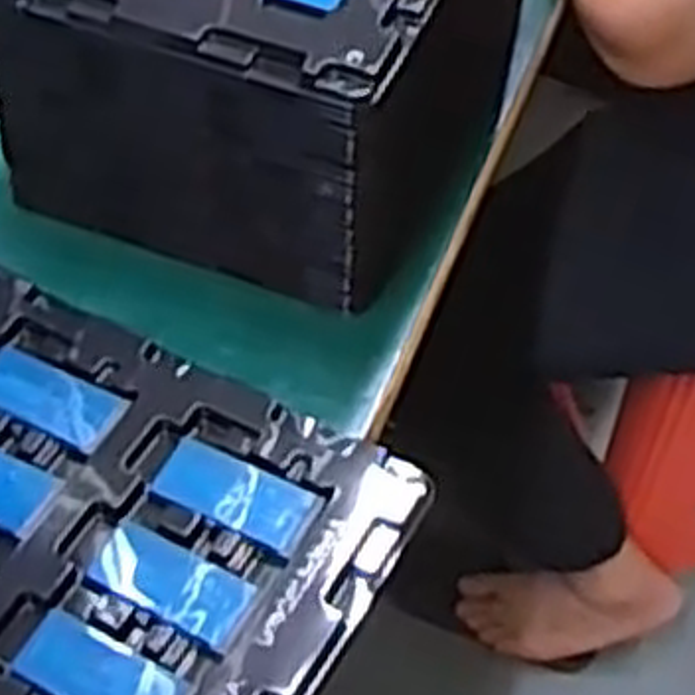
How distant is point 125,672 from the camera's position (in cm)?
59.3

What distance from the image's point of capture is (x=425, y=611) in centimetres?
147.9

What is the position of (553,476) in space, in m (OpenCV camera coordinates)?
(0.198, 0.125, 1.358)

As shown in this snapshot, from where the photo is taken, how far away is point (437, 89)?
2.688 feet

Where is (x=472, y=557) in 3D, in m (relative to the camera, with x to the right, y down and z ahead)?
(0.133, 0.225, 1.494)

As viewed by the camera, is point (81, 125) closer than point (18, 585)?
No

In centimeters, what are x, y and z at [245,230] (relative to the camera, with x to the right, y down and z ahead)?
(-5.7, -6.6, 77.6)

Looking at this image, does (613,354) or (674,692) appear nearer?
(613,354)

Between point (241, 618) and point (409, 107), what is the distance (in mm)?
336

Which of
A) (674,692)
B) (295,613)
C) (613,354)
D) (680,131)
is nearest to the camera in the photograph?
(295,613)

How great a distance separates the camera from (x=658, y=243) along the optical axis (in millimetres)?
1079

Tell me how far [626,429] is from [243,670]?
2.552 ft

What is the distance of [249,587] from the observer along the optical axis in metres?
0.63

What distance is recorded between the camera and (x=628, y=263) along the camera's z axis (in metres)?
1.09

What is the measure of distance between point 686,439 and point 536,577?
23.5 cm

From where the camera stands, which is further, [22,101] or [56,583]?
[22,101]

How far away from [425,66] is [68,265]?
237 millimetres

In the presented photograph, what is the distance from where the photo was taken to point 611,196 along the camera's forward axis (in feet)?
3.54

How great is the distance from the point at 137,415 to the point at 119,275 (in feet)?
0.41

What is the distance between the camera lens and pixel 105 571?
62.5 cm

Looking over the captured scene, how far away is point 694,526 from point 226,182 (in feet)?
2.56

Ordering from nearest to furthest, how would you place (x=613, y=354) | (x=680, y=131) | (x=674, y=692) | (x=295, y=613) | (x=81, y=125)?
(x=295, y=613), (x=81, y=125), (x=680, y=131), (x=613, y=354), (x=674, y=692)

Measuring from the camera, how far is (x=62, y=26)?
0.68 metres
